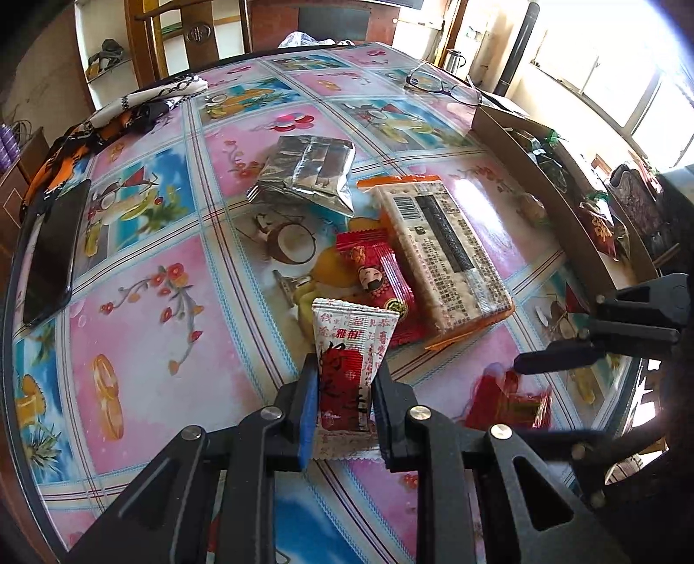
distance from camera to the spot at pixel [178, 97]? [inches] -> approximately 9.6in
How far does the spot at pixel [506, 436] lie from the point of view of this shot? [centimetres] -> approximately 6.1cm
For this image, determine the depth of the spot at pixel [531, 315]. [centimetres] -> approximately 15.8cm
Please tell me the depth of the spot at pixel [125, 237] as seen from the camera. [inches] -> approximately 5.8in
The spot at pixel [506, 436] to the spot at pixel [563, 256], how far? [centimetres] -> approximately 22.6cm
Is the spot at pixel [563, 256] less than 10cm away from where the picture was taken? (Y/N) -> N
